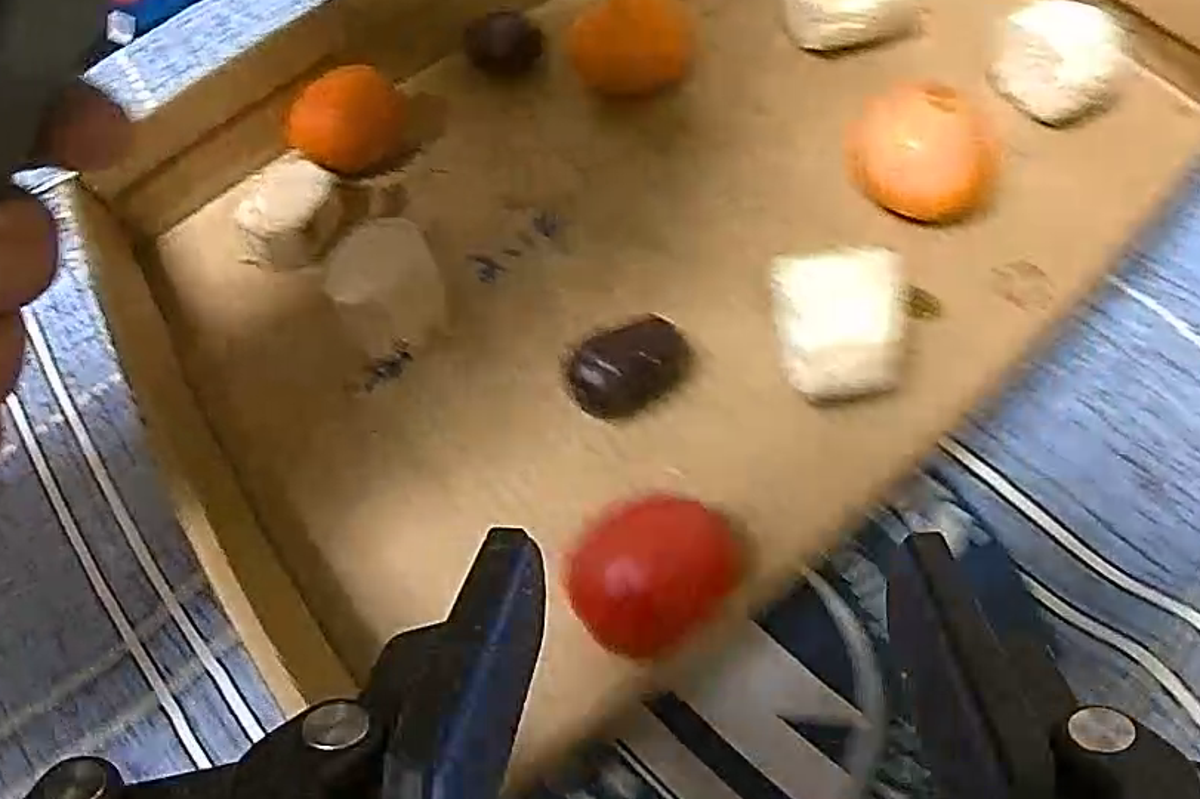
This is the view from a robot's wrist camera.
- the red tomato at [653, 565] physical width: 3 cm
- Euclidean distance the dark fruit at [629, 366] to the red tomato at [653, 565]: 5 cm
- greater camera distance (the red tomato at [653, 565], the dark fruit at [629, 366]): the dark fruit
